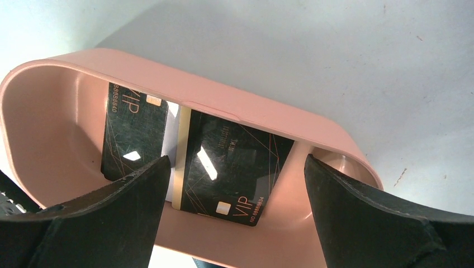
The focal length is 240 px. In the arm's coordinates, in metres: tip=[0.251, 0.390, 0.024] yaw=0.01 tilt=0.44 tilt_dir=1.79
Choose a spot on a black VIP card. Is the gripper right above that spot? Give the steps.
Black VIP card: at (137, 111)
Going straight down, the gripper lands at: (236, 161)
Gap right in the picture: about -0.058 m
Gap up in the picture: about 0.032 m
Picture right, in the arm's axes = (cos(yaw), sin(yaw)) = (cos(0.01), sin(0.01)) = (1.000, 0.010)
Picture up, in the arm's axes = (-sin(yaw), cos(yaw)) = (-0.010, 1.000)
Move = gap right * picture right + gap up * picture up = -0.058 * (1.000, 0.010) + 0.032 * (-0.010, 1.000) = (-0.058, 0.031) m
New position = tip + move = (0.251, 0.390) + (-0.058, 0.031) = (0.193, 0.421) m
Distance to move = sqrt((-0.058)^2 + 0.031^2) = 0.066 m
Lined up (within 0.02 m)? 0.066 >= 0.02, so no
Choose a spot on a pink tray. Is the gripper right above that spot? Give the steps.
Pink tray: at (55, 89)
Going straight down, the gripper lands at: (236, 161)
Gap right in the picture: about -0.100 m
Gap up in the picture: about 0.046 m
Picture right, in the arm's axes = (cos(yaw), sin(yaw)) = (cos(0.01), sin(0.01)) = (1.000, 0.010)
Picture up, in the arm's axes = (-sin(yaw), cos(yaw)) = (-0.010, 1.000)
Move = gap right * picture right + gap up * picture up = -0.100 * (1.000, 0.010) + 0.046 * (-0.010, 1.000) = (-0.100, 0.045) m
New position = tip + move = (0.251, 0.390) + (-0.100, 0.045) = (0.151, 0.435) m
Distance to move = sqrt((-0.100)^2 + 0.045^2) = 0.110 m
Lined up (within 0.02 m)? 0.110 >= 0.02, so no
